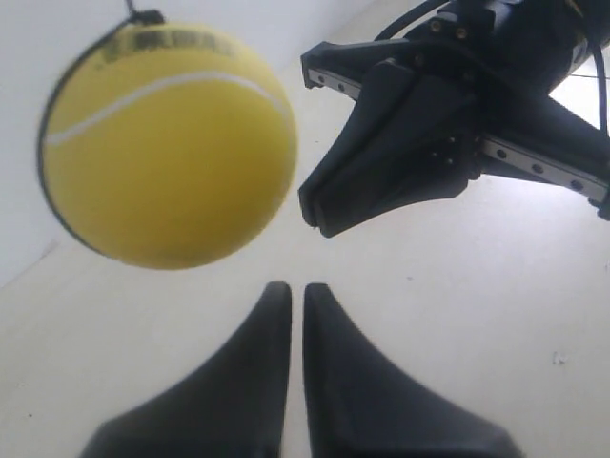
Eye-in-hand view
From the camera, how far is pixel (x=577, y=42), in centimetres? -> 21.3
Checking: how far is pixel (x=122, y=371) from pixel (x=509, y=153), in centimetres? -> 30.3
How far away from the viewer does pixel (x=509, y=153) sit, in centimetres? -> 18.9
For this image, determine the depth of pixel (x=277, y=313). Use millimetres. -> 96
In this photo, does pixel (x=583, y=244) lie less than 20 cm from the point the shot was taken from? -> No
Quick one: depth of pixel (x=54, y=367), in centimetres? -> 36.0
